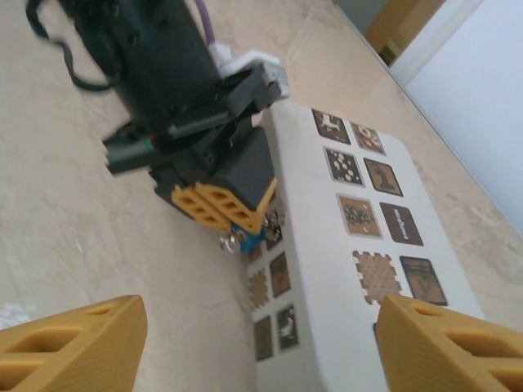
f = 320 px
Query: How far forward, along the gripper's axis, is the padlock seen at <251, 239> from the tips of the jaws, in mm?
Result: Something like 118 mm.
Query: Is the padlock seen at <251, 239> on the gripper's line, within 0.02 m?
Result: no
